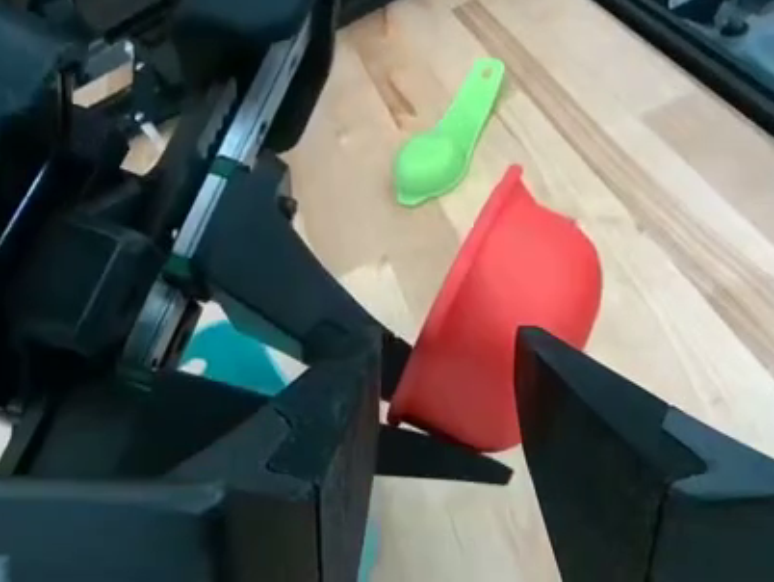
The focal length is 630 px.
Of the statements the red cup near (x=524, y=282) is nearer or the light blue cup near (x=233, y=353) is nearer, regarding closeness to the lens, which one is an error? the light blue cup is nearer
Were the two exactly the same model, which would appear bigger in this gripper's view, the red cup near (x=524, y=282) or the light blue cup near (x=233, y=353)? the red cup
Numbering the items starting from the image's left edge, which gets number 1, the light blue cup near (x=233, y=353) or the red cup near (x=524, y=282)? the light blue cup
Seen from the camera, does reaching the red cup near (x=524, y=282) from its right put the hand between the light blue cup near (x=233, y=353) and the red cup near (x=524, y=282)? no
